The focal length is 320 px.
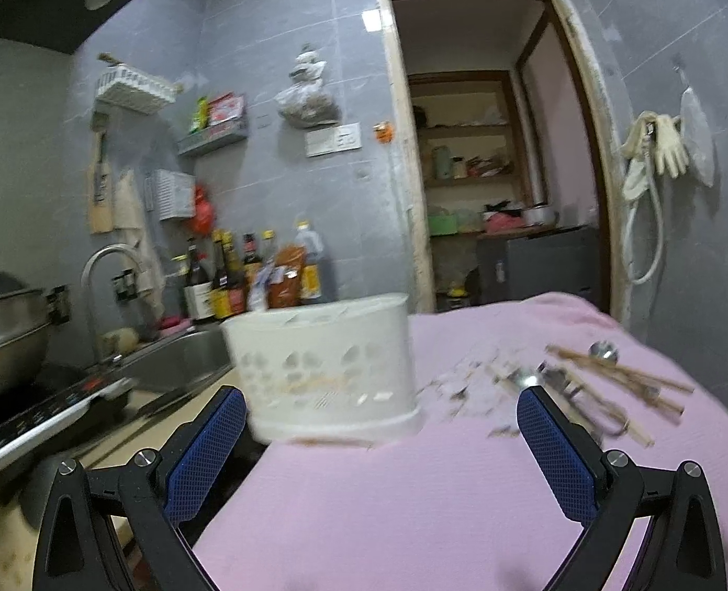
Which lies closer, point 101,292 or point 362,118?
point 101,292

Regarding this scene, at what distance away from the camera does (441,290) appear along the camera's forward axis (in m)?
2.258

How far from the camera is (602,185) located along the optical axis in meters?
0.865

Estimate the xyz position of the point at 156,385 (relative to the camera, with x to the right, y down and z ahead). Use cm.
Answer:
(-50.7, 21.6, 64.1)

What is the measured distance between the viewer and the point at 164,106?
729 mm

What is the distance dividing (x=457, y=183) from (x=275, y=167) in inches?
60.56

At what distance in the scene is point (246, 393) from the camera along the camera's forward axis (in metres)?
0.315

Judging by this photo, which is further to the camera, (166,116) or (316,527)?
(166,116)

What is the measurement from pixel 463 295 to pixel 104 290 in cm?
190.5

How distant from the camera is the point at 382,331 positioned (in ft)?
0.904

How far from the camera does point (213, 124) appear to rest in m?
0.880

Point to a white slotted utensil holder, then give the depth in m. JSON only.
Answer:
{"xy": [324, 368], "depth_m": 0.277}

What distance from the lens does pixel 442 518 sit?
6.91 inches

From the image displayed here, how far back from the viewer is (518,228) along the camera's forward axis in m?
1.512

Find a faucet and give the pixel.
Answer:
(88, 282)

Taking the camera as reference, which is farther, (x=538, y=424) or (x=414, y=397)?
(x=414, y=397)

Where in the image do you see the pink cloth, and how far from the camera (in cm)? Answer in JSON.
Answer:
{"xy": [429, 509], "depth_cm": 18.6}

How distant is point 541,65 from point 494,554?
2150mm

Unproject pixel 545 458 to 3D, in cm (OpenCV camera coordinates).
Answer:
(5.5, 5.1, 7.8)

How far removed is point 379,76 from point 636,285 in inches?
44.03
